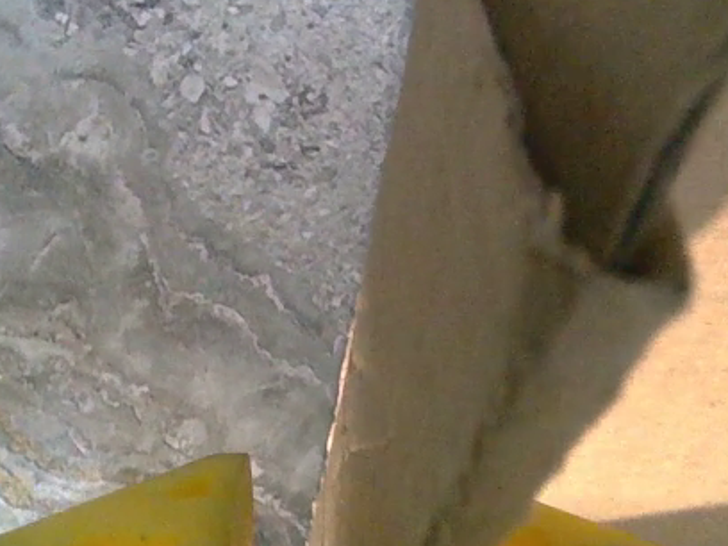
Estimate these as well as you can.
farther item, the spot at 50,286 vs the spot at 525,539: The spot at 50,286.
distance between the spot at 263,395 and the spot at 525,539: 6.4 cm.
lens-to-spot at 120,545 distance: 7.0 cm.
